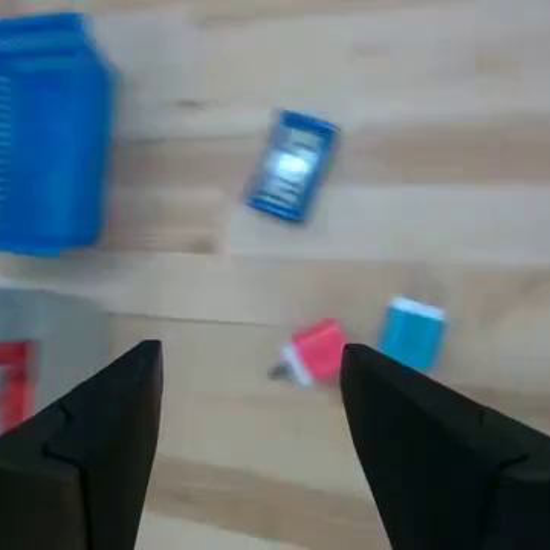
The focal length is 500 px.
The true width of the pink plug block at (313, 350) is 3.5 cm.
